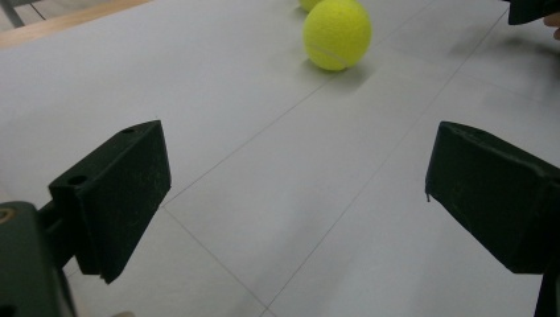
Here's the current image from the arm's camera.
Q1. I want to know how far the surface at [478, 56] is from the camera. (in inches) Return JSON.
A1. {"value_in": 13.1}

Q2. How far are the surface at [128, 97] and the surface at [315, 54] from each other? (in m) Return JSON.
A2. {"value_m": 0.177}

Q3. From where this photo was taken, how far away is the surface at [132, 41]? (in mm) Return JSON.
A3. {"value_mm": 327}

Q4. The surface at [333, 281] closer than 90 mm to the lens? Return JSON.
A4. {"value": false}

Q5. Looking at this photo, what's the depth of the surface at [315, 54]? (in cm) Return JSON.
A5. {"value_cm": 27.4}

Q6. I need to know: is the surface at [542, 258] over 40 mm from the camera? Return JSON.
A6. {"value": true}

